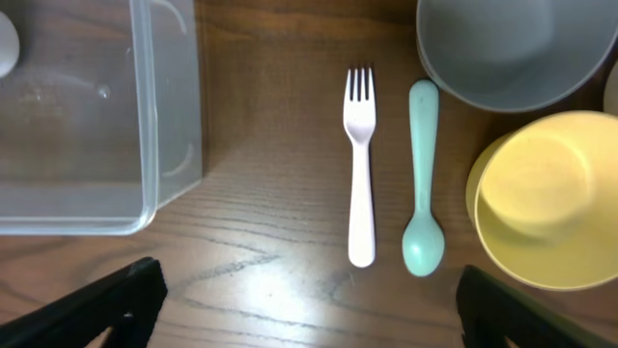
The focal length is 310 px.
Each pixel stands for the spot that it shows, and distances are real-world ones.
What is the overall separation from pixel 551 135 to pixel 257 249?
253 mm

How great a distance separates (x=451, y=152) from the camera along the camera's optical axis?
251mm

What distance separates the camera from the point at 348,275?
0.896ft

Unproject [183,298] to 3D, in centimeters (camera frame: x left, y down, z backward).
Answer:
(11.3, 11.6, -28.9)

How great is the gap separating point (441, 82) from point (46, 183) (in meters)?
0.345

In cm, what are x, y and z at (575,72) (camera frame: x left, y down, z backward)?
(-17.2, -6.4, -19.7)

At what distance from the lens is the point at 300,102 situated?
25.6 cm

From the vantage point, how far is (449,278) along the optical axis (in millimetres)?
266

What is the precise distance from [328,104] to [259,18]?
0.289ft

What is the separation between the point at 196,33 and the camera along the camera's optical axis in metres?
0.255

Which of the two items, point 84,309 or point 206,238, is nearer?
point 84,309

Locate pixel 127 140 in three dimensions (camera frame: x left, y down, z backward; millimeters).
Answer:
(156, -28, -272)

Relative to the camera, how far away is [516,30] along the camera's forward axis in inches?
9.15

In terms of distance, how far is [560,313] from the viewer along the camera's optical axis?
10.34 inches

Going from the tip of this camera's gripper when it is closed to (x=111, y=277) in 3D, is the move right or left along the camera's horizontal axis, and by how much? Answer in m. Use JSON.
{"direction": "left", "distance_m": 0.047}

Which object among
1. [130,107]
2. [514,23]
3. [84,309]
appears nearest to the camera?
[84,309]

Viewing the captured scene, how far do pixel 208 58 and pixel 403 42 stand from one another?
15.7 cm

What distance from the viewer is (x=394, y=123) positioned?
0.251m

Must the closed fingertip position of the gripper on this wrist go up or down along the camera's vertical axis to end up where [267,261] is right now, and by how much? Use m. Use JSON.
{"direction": "down", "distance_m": 0.044}

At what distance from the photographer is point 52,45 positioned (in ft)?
0.871

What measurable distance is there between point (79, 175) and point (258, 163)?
0.541ft

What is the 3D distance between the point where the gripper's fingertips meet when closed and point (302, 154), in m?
0.174

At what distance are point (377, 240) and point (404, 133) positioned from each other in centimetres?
9.2

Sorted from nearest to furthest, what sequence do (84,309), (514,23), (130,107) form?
(84,309), (514,23), (130,107)

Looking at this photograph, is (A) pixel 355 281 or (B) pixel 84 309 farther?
(A) pixel 355 281

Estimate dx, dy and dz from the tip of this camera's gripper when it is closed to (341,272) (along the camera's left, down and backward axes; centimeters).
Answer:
(-3.1, 5.2, -17.8)

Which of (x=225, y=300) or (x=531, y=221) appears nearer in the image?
(x=531, y=221)
